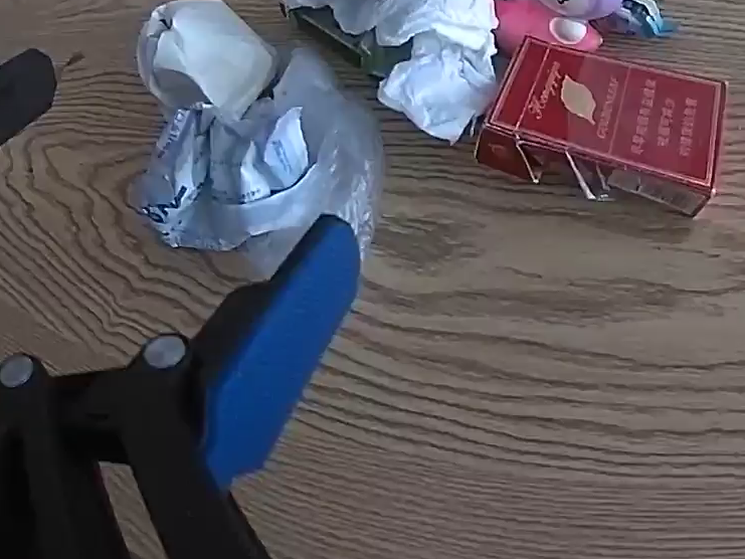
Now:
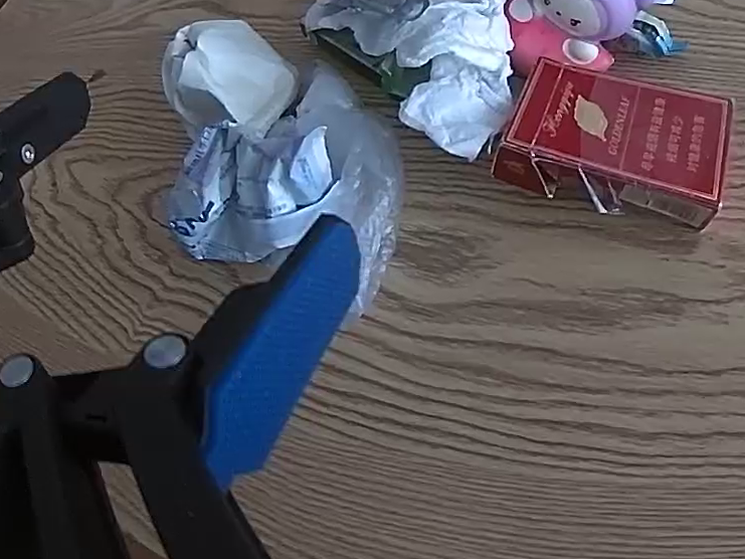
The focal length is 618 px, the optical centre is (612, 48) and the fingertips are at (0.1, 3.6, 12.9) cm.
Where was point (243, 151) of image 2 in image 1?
[216, 134]
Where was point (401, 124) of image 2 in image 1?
[381, 105]
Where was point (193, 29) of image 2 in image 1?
[169, 8]
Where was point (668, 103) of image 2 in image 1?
[658, 85]
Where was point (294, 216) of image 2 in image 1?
[268, 202]
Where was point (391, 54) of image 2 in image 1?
[371, 33]
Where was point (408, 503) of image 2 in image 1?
[390, 503]
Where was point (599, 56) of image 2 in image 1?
[587, 36]
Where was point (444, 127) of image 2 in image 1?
[425, 107]
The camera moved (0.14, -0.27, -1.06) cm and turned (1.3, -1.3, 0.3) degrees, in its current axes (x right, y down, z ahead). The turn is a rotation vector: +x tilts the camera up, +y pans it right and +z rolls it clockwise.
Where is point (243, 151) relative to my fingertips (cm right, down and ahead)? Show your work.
In image 1: (216, 134)
Lens distortion: too large to triangulate
Depth ≈ 21.3 cm
Right of the camera ≈ -14.8 cm
Down from the camera ≈ 4.1 cm
From the fingertips = (right, down, depth) - fingertips = (-14.8, 4.1, 21.3) - (0.1, 3.6, 12.9) = (-14.9, 0.5, 8.4) cm
Would closing now pinch that exact spot? no
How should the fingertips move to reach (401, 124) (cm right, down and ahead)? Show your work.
In image 1: (381, 105)
Lens distortion: small
Without the rotation = (381, 105) rotated by (-1.3, 1.3, -0.3) degrees = (397, 120)
Disparity in x = 397 - 401 = -4 px, too small to triangulate
Depth ≈ 28.9 cm
Right of the camera ≈ -10.3 cm
Down from the camera ≈ 3.7 cm
From the fingertips = (right, down, depth) - fingertips = (-10.3, 3.7, 28.9) - (0.1, 3.6, 12.9) = (-10.4, 0.1, 16.0) cm
Would closing now pinch that exact spot? no
